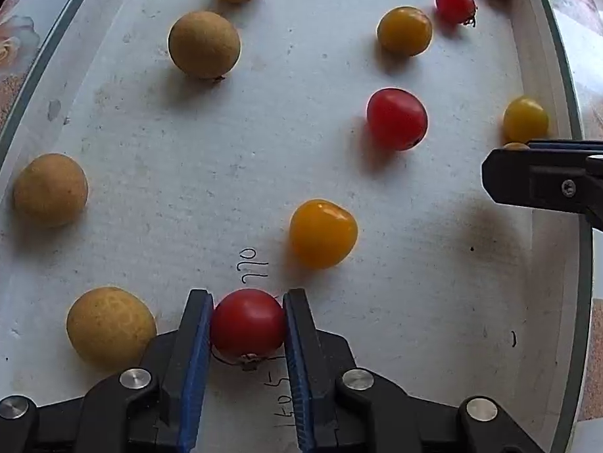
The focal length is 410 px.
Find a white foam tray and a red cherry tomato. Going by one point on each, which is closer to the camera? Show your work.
White foam tray: pixel (179, 169), depth ~ 14.3 cm
Red cherry tomato: pixel (246, 322), depth ~ 10.8 cm
Comparison: 10.8 < 14.3
Closer to the camera: red cherry tomato
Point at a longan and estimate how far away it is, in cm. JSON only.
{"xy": [112, 327], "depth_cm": 10.5}
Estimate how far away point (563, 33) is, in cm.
19.0
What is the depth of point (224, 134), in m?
0.147
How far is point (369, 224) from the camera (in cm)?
14.0
